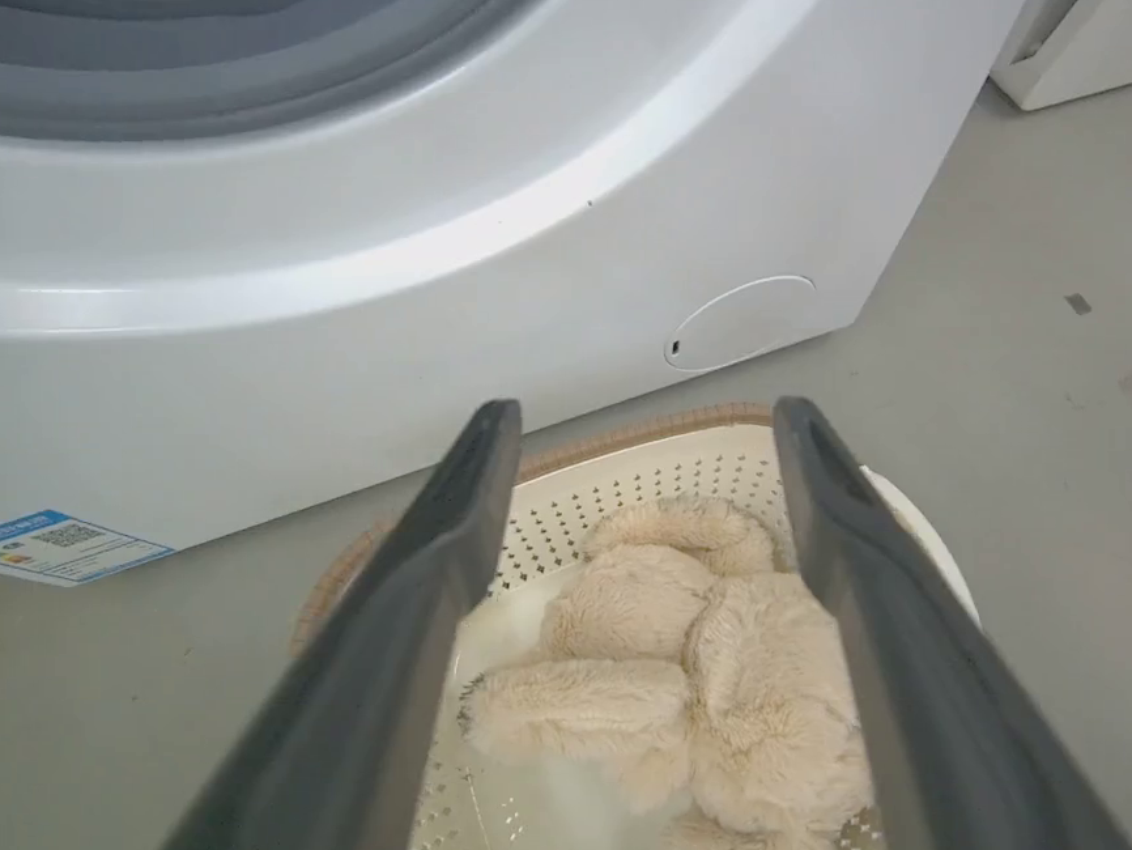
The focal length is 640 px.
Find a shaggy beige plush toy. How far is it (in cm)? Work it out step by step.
Position in the image: (680, 685)
Edge pixels: (632, 806), (780, 573)
Apparent span = √((780 - 632)² + (806 - 573)²) = 276 px
True span ≈ 13.4 cm
Depth = focal length × true span / apparent span = 640 × 13.4 / 276 = 31.1 cm
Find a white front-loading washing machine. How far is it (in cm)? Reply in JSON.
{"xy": [290, 185], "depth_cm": 25.0}
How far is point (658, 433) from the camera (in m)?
0.347
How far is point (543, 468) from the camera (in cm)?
33.9
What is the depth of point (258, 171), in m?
0.241
